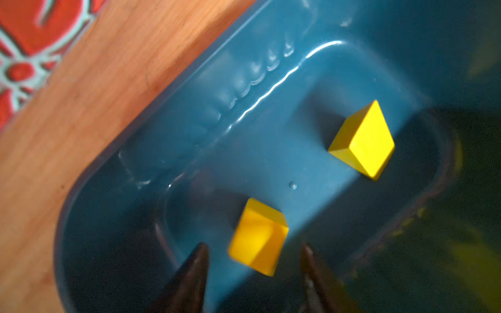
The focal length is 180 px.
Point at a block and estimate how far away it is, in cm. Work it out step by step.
Position in the image: (258, 240)
Endpoints: (236, 227), (282, 246)
Span in the image = sqrt((282 - 236)^2 + (246 - 227)^2) = 50 px
True span ≈ 3.0 cm
Depth = focal length * true span / span in the image = 180 * 3.0 / 50 = 10.8 cm
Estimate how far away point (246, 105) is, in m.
0.14
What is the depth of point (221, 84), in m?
0.11
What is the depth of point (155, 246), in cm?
13.1
